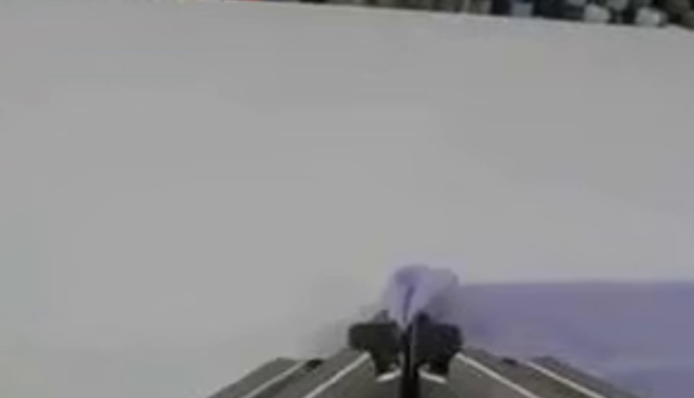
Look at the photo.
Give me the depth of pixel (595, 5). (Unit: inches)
~42.0 inches
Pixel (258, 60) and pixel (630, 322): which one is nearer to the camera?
Pixel (630, 322)
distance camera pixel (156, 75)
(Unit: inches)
~13.3 inches
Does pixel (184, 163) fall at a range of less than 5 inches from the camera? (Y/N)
N
